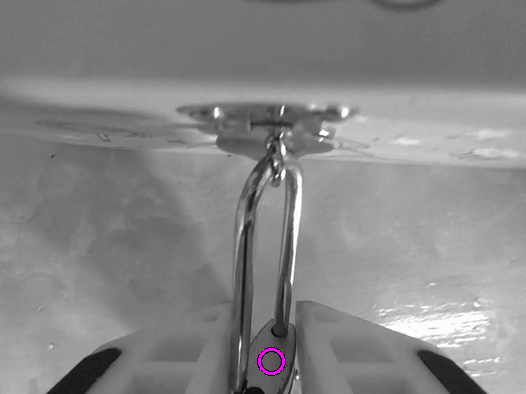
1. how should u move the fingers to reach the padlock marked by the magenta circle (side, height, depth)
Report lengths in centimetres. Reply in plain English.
Estimate: 0.1 centimetres to the right, 0.1 centimetres down and 2.0 centimetres back.
